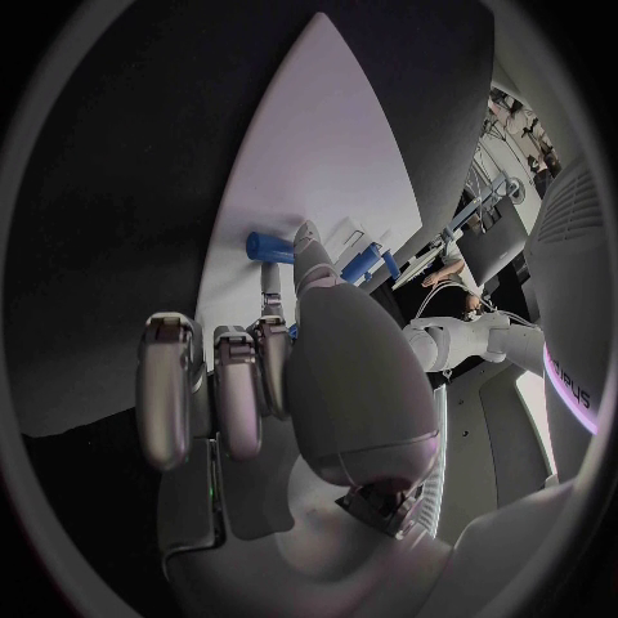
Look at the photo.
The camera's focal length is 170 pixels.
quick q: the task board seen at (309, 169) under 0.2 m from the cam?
Yep
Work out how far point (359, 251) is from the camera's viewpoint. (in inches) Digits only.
7
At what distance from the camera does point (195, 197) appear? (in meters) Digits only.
0.07
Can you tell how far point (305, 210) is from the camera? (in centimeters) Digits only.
12
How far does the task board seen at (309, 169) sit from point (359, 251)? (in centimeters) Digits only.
11
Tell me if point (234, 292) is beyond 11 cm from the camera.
Yep
